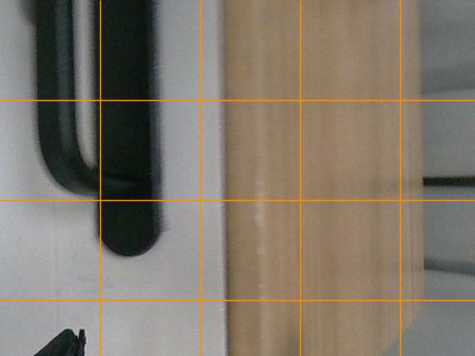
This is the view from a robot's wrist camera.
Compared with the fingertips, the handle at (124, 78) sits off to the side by 4 cm left.
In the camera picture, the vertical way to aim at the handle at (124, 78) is up.
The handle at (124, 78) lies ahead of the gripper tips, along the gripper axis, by 9 cm.
